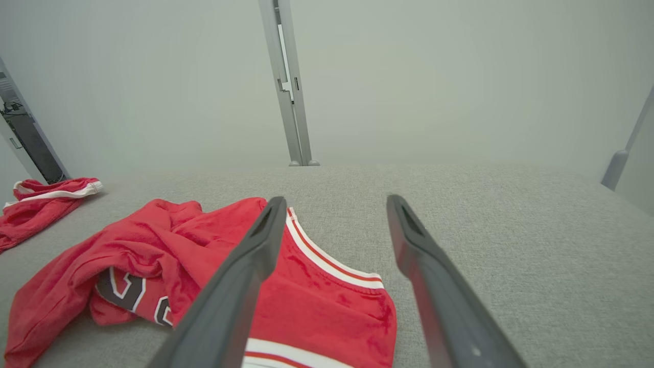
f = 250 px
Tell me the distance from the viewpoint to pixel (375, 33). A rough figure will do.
The distance from the camera to pixel (375, 33) is 25 in.
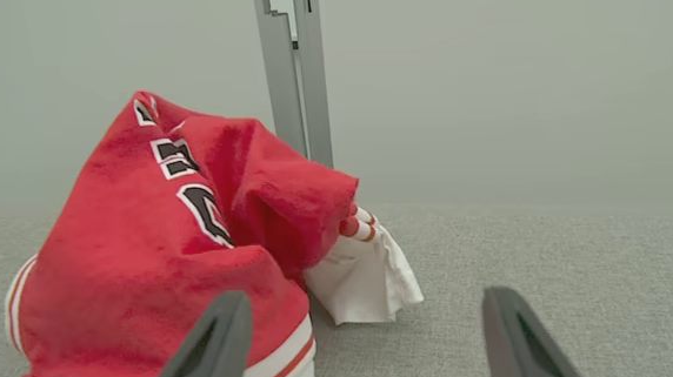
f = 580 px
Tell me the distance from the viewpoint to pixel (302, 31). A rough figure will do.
The distance from the camera to pixel (302, 31) is 29 in.
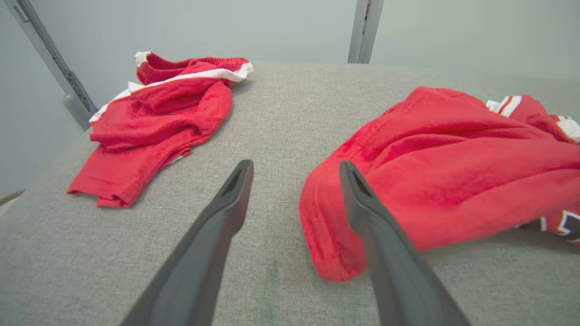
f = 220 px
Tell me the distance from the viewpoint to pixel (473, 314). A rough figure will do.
The distance from the camera to pixel (473, 314) is 5 in.
